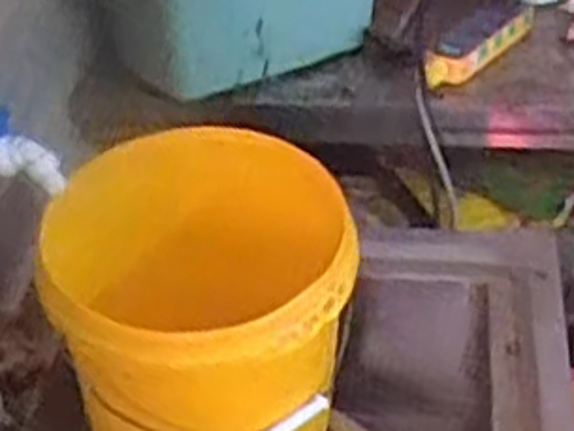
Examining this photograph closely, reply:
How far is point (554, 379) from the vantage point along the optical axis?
4.117ft

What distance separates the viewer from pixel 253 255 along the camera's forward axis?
109.7 cm

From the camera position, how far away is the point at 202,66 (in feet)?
4.86

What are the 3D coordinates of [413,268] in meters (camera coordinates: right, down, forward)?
(0.130, 0.055, 1.220)

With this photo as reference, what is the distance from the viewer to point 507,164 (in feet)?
5.55

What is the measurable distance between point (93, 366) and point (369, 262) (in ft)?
1.20

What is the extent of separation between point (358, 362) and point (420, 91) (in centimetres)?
35.8

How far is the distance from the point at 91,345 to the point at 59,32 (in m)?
0.70

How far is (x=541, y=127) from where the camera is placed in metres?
1.49

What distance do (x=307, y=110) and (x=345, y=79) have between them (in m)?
0.06

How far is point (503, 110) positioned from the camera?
1470 mm

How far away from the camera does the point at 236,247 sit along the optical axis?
3.587 ft

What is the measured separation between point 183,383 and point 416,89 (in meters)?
0.66

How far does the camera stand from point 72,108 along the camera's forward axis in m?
1.60

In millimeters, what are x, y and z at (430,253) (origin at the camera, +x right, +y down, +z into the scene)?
(148, 40, 1227)

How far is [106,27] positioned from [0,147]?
0.69 meters

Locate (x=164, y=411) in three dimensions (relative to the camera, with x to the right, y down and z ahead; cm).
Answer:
(-10.0, 16.0, 94.0)

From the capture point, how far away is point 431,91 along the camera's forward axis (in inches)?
58.48
